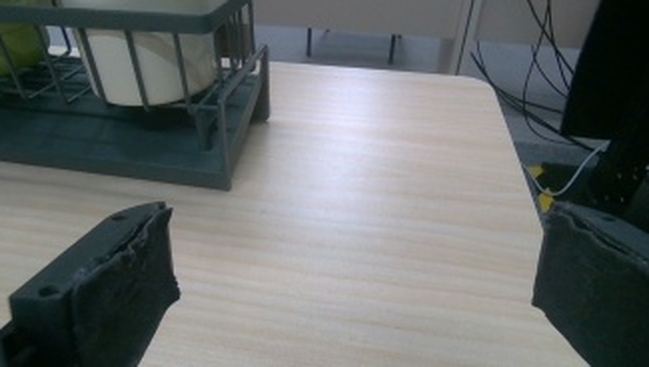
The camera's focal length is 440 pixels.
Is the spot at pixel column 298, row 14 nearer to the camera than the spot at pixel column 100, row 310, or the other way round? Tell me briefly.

The spot at pixel column 100, row 310, I think.

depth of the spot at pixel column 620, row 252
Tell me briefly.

It's roughly 3.0 inches from the lens.

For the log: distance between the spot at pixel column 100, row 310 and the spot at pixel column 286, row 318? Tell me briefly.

5.4 inches or so.

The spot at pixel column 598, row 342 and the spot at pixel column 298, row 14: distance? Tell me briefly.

About 63.7 inches.

